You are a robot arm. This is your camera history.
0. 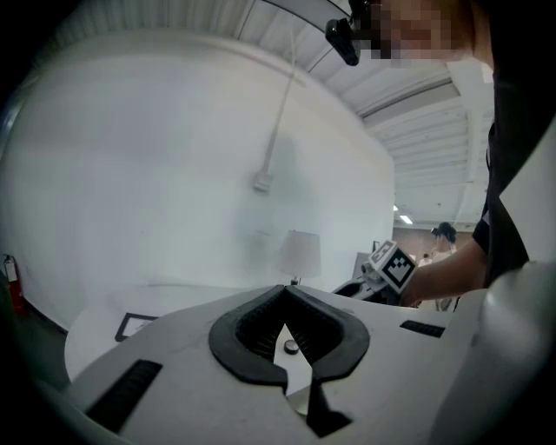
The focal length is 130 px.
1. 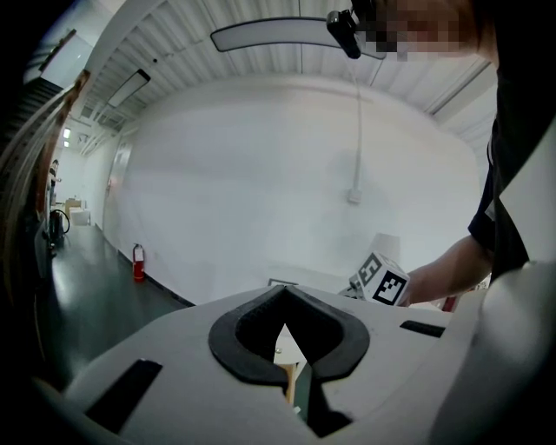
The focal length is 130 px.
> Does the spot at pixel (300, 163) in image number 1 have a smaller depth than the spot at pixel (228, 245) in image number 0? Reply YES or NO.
NO
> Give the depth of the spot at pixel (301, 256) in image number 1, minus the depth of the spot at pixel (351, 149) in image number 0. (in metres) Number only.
-0.164
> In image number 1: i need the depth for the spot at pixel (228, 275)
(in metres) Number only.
0.971
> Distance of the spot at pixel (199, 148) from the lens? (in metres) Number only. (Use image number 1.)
1.025
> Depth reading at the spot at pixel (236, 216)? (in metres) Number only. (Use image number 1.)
0.965
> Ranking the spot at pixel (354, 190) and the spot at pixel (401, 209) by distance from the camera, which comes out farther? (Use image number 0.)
spot at pixel (401, 209)
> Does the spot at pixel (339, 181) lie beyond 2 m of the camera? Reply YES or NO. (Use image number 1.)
NO
